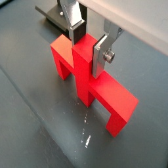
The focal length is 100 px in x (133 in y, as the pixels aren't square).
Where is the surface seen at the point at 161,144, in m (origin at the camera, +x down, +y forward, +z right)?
(0.081, 0.181, 0.141)

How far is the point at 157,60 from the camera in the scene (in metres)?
0.25

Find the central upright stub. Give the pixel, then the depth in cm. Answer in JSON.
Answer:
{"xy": [84, 62], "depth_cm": 13.3}

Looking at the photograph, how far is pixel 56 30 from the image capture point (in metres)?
0.30

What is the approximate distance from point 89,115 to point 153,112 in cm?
12.9

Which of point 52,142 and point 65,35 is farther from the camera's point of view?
point 65,35

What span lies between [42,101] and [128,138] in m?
0.18

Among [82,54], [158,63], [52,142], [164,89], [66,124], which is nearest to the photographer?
[82,54]

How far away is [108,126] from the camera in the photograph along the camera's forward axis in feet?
0.59

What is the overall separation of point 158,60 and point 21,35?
37.4 centimetres

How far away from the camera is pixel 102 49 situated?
11.3 centimetres

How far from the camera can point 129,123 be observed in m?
0.20

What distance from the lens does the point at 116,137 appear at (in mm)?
187

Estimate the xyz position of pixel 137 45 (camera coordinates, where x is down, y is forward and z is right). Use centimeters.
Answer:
(-7.7, 27.2, 14.8)

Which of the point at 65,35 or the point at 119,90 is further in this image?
the point at 65,35

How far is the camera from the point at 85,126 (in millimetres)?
196

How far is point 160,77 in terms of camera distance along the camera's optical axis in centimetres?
23.4

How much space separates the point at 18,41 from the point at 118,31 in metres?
0.29
